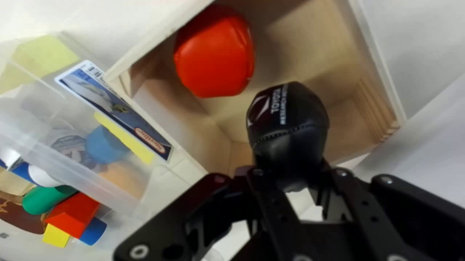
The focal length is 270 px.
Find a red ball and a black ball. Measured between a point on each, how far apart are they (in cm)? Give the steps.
Red ball: pixel (215, 59), depth ≈ 15.8 cm
Black ball: pixel (291, 119), depth ≈ 13.4 cm
Difference in the image plane ≈ 5.4 cm
Depth difference = 15.8 - 13.4 = 2.4 cm
Distance = √(difference in the image plane² + depth difference²) = √(5.4² + 2.4²) = 5.9 cm
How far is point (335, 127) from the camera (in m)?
0.206
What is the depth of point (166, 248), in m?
0.083
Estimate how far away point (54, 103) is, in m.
0.233
